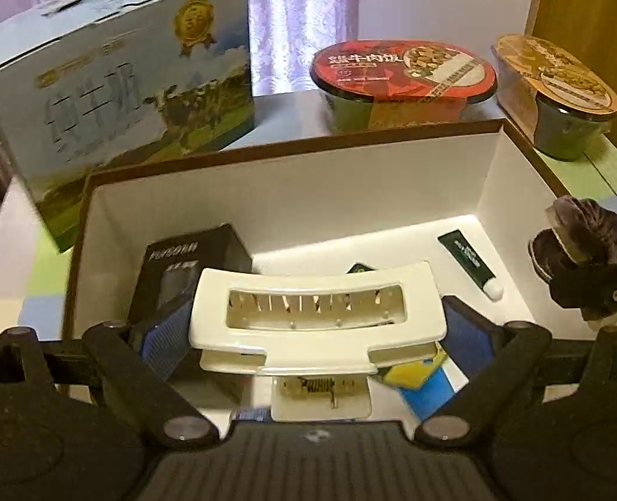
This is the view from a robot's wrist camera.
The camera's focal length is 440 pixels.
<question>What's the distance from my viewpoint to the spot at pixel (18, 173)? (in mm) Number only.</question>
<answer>311</answer>
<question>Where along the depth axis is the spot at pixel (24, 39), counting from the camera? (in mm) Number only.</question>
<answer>267</answer>
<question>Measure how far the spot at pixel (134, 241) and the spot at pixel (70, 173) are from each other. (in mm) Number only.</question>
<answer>90</answer>
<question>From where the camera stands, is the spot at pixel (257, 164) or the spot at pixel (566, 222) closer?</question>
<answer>spot at pixel (566, 222)</answer>
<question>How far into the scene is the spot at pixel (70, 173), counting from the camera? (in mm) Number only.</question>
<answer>352</answer>
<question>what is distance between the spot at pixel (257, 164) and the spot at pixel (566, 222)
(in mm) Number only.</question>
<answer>219</answer>
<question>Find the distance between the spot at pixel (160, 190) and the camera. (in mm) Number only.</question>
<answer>319</answer>
